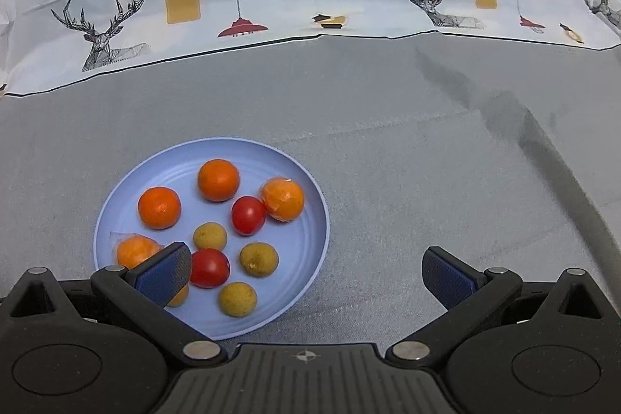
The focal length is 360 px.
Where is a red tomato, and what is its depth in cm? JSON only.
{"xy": [211, 268], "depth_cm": 25.1}
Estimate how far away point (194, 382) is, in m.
0.05
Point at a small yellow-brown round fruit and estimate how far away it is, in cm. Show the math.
Location: (258, 258)
Endpoints: (239, 259), (278, 259)
Size in the image = 278 - 239 = 39 px
Physical size ≈ 3.0 cm
Depth = focal length * physical size / size in the image = 360 * 3.0 / 39 = 27.7 cm
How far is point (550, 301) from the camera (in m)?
0.06
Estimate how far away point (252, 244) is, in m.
0.27
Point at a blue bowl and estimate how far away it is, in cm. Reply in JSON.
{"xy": [301, 240], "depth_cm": 28.8}
